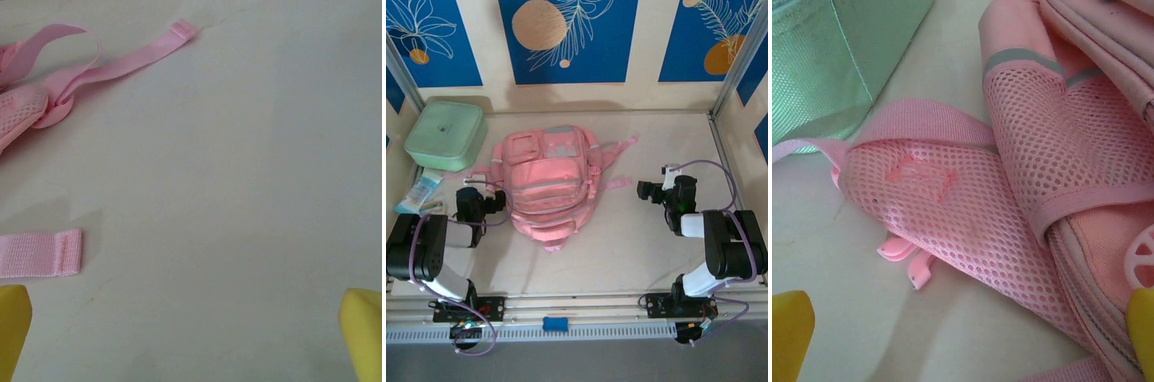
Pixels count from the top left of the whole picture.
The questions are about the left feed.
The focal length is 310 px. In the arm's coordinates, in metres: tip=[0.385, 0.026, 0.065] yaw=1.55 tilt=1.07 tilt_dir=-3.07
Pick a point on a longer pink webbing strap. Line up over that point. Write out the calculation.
Longer pink webbing strap: at (135, 55)
Where the gripper would land: (205, 333)
Offset right in the picture ≈ -0.050 m
Offset up in the picture ≈ 0.213 m
Picture right, in the arm's axes = (cos(yaw), sin(yaw)) = (cos(1.55), sin(1.55)) = (0.021, 1.000)
Picture up, in the arm's axes = (-sin(yaw), cos(yaw)) = (-1.000, 0.021)
Move = offset right × picture right + offset up × picture up = -0.050 × (0.021, 1.000) + 0.213 × (-1.000, 0.021) = (-0.214, -0.046) m
New position = tip + move = (0.385, 0.026) + (-0.214, -0.046) = (0.171, -0.020) m
Length of the move = √((-0.214)² + (-0.046)²) = 0.219 m
Lined up to begin with (within 0.02 m)? 0.219 ≥ 0.02, so no
